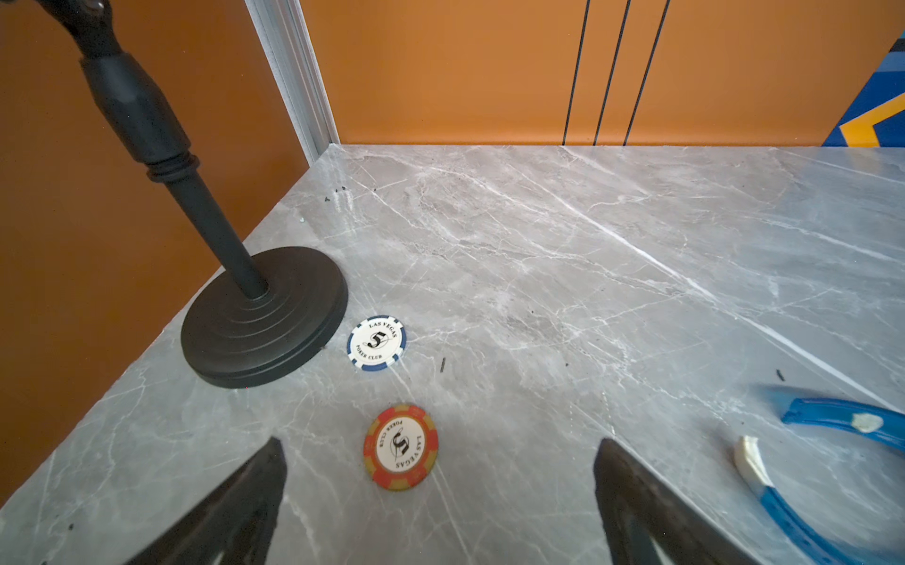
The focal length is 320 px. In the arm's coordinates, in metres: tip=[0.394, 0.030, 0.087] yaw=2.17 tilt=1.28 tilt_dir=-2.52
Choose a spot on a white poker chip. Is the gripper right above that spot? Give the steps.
White poker chip: pixel (375, 343)
Spot straight below the gripper: (454, 518)
Offset right in the image ~ -0.050 m
Offset up in the image ~ 0.091 m
Image right, in the arm's axes = (cos(yaw), sin(yaw)) = (cos(2.17), sin(2.17)) = (-0.564, 0.826)
Image up, in the arm's axes = (-sin(yaw), cos(yaw)) = (-0.826, -0.564)
Move = offset right * image right + offset up * image up = -0.050 * (-0.564, 0.826) + 0.091 * (-0.826, -0.564) = (-0.047, -0.093) m
Goal = tip + move = (0.394, 0.030) + (-0.047, -0.093) = (0.347, -0.063) m
Length of the move = sqrt((-0.047)**2 + (-0.093)**2) = 0.104 m
Lined up (within 0.02 m)? 0.104 >= 0.02, so no
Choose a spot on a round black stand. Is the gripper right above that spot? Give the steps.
Round black stand: pixel (264, 318)
Spot straight below the gripper: (454, 518)
Offset right in the image ~ -0.126 m
Offset up in the image ~ 0.105 m
Image right, in the arm's axes = (cos(yaw), sin(yaw)) = (cos(2.17), sin(2.17)) = (-0.564, 0.826)
Image up, in the arm's axes = (-sin(yaw), cos(yaw)) = (-0.826, -0.564)
Move = offset right * image right + offset up * image up = -0.126 * (-0.564, 0.826) + 0.105 * (-0.826, -0.564) = (-0.016, -0.163) m
Goal = tip + move = (0.394, 0.030) + (-0.016, -0.163) = (0.378, -0.133) m
Length of the move = sqrt((-0.016)**2 + (-0.163)**2) = 0.164 m
Lined up (within 0.02 m)? 0.164 >= 0.02, so no
